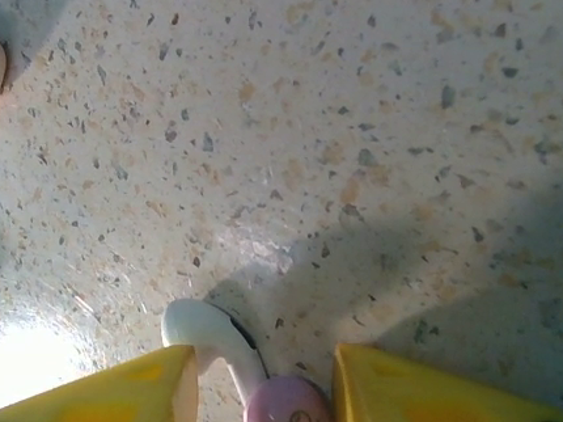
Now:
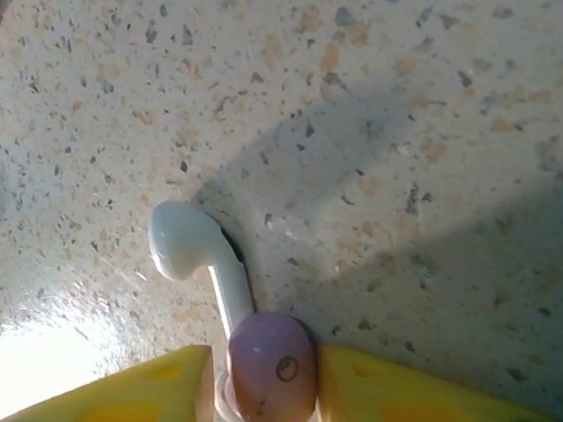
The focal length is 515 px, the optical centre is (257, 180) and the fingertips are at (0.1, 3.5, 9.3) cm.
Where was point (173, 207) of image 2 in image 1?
[187, 304]
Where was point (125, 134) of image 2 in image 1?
[137, 220]
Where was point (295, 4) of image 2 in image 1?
[319, 137]
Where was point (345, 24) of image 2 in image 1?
[366, 164]
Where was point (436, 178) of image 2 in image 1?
[445, 316]
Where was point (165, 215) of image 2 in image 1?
[179, 312]
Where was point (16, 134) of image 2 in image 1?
[19, 198]
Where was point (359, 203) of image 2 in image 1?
[369, 325]
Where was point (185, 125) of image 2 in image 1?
[200, 223]
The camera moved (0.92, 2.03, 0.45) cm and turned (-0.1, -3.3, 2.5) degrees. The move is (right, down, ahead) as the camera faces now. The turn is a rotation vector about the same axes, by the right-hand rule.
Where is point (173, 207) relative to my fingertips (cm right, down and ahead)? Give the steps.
Match in image 1: (187, 304)
Lens distortion: small
Without the rotation = (187, 304) rotated by (0.1, 3.3, -2.5) degrees = (222, 305)
Shift in y = 305 - 207 = 98 px
Pixels from centre = 305 - 180 = 125 px
Depth = (focal length * move down - pixels from centre * move ahead) / shift = (515 * 2.03 - 125 * 0.45) / 98 = (1045.45 - 56.25) / 98 = 989.2 / 98 = 10.1 cm
Right of the camera = (x - centre x) * depth / focal length = (173 - 257) * 10.1 / 515 = -1.6 cm
Down from the camera = (y - centre y) * depth / focal length = (207 - 180) * 10.1 / 515 = 0.5 cm
Offset = (right, down, depth) - fingertips = (-1.6, 0.5, 10.1) - (0.1, 3.5, 9.3) = (-1.7, -3.0, 0.8) cm
Is that point where the fingertips would close? no
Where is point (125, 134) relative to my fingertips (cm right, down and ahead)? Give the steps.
Match in image 1: (137, 220)
Lens distortion: small
Without the rotation = (137, 220) rotated by (0.1, 3.3, -2.5) degrees = (170, 223)
Shift in y = 223 - 134 = 89 px
Pixels from centre = 223 - 180 = 43 px
Depth = (focal length * move down - pixels from centre * move ahead) / shift = (515 * 2.03 - 43 * 0.45) / 89 = (1045.45 - 19.35) / 89 = 1026.1 / 89 = 11.5 cm
Right of the camera = (x - centre x) * depth / focal length = (125 - 257) * 11.5 / 515 = -2.9 cm
Down from the camera = (y - centre y) * depth / focal length = (134 - 180) * 11.5 / 515 = -1.0 cm
Offset = (right, down, depth) - fingertips = (-2.9, -1.0, 11.5) - (0.1, 3.5, 9.3) = (-3.0, -4.5, 2.2) cm
Is that point where the fingertips would close? no
